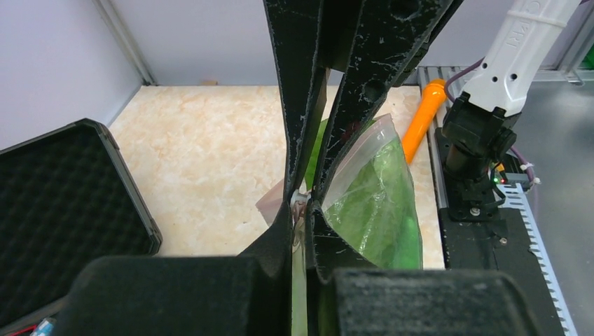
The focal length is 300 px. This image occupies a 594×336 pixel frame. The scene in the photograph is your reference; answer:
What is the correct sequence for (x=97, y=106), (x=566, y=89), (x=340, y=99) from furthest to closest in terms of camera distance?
1. (x=97, y=106)
2. (x=566, y=89)
3. (x=340, y=99)

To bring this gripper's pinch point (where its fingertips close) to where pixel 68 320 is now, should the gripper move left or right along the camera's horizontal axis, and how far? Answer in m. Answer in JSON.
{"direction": "left", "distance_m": 0.024}

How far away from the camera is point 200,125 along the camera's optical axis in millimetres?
673

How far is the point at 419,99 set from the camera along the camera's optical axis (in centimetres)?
64.7

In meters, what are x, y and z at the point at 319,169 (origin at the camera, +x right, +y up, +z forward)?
(0.008, -0.001, 0.137)

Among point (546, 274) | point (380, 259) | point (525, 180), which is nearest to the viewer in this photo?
point (380, 259)

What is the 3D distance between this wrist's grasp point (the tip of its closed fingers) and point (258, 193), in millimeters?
392

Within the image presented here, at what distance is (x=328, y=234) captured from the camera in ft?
0.326

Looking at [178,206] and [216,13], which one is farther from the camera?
[216,13]

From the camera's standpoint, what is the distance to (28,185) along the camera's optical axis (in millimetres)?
403

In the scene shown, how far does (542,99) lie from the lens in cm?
60.1

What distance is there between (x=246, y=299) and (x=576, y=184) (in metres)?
0.617

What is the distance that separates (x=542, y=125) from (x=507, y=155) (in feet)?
0.383

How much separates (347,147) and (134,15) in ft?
2.676

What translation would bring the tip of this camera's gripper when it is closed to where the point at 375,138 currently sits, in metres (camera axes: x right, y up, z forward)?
(0.042, 0.036, 0.024)

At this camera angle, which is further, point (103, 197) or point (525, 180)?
point (525, 180)

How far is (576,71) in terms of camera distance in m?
0.635

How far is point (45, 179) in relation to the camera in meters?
0.409

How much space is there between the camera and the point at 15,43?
1.755ft

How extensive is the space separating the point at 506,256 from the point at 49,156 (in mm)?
639

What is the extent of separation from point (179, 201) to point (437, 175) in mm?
451

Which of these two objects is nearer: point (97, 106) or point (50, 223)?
point (50, 223)

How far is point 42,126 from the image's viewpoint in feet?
1.920

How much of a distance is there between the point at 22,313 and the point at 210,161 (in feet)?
1.121

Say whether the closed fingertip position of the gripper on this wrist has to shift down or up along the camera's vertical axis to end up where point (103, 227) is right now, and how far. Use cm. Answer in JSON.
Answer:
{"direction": "down", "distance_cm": 6.5}

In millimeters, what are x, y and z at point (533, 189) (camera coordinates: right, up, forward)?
(366, -34, 473)

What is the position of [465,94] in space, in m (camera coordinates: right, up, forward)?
(0.219, 0.099, 0.402)
